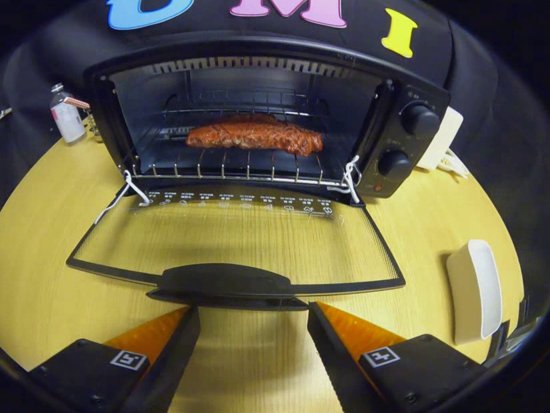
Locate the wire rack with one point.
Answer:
(235, 167)

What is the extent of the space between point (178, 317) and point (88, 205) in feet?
0.781

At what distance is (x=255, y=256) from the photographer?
201mm

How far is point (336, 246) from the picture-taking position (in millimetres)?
219

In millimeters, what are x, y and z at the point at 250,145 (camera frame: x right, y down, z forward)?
(-21, -62, 187)

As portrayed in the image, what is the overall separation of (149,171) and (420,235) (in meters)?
0.344

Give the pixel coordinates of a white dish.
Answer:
(475, 291)

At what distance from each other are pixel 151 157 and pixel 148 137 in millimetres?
31

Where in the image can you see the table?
[38,291]

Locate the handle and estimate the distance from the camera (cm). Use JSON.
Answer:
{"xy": [226, 281], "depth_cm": 14.4}

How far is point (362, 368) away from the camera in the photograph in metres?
0.060

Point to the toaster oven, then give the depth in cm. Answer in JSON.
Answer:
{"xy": [259, 105], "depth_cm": 35.0}

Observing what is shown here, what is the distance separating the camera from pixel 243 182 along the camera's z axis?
0.205 m

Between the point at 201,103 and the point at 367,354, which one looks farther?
the point at 201,103

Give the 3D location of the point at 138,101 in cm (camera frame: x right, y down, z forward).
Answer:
(-14.5, -13.9, 18.0)

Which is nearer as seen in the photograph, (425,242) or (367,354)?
(367,354)

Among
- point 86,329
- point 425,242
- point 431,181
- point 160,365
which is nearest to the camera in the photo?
point 160,365

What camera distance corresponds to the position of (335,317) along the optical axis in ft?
0.380

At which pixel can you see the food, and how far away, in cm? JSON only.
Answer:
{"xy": [255, 135], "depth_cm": 18.5}

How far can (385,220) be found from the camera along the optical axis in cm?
25.6

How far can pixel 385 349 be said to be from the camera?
0.067 meters

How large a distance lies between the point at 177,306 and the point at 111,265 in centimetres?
8.8

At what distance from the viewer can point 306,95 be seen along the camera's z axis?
34.7 centimetres
